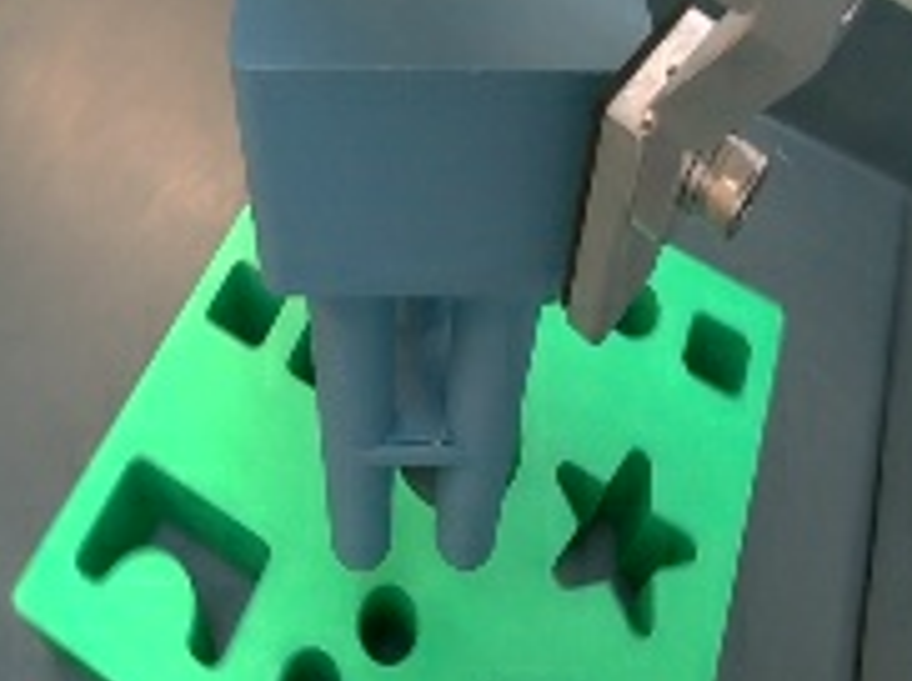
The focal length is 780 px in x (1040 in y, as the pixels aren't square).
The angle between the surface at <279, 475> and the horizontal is 0°.
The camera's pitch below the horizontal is 58°.
